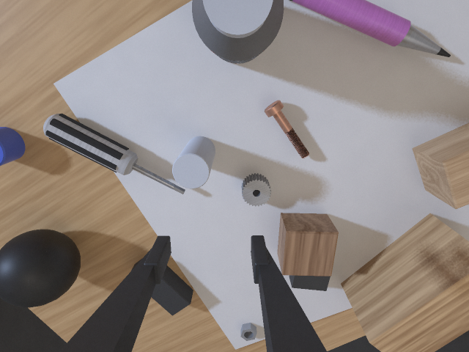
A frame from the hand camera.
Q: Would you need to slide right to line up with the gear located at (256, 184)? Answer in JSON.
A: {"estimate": true}
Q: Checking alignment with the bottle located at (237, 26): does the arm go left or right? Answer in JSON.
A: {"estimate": "right"}
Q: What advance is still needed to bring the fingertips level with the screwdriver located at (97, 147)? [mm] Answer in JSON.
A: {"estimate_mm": 108}
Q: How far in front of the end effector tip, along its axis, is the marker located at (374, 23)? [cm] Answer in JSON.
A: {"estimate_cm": 10.4}
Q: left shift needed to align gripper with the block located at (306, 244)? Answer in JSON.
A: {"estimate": false}
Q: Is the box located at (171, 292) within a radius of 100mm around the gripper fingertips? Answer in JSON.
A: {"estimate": false}
